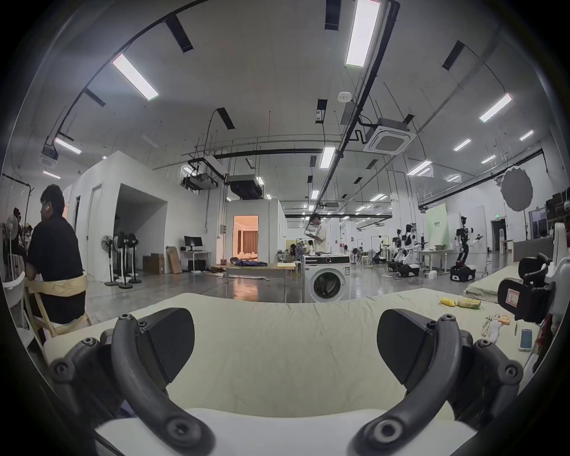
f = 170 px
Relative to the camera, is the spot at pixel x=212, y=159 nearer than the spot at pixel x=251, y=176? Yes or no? Yes
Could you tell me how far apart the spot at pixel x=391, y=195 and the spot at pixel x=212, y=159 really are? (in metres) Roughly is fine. Roughly 7.5m in a straight line.
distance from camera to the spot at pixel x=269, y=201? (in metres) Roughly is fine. 7.4m or so.
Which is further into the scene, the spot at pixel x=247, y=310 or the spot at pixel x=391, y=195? The spot at pixel x=391, y=195 is more distant.
